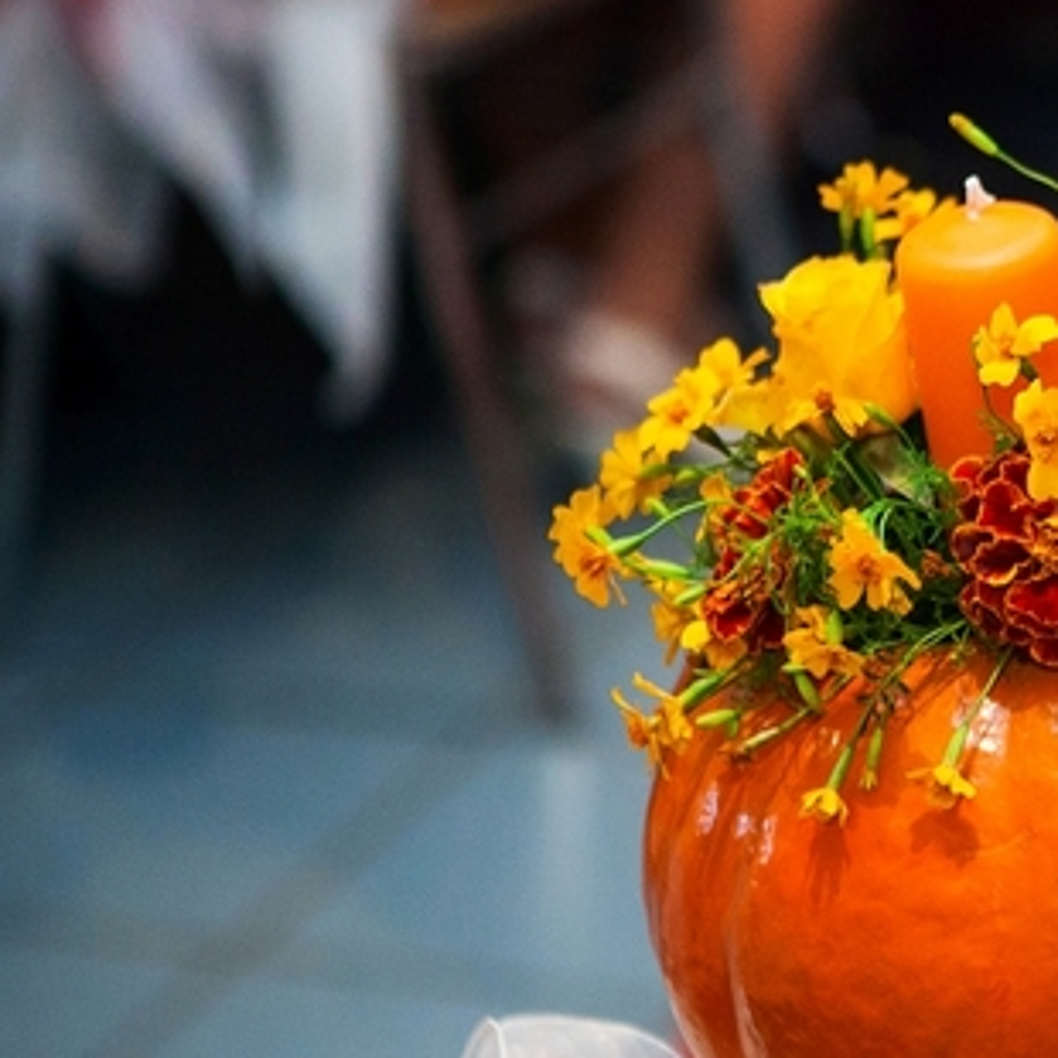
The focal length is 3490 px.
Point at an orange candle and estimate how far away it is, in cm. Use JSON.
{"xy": [964, 305], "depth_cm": 99.9}
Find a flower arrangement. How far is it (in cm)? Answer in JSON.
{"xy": [994, 459], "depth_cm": 98.7}
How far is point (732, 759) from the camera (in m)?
1.024
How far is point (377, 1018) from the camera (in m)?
2.275
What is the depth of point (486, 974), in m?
2.315
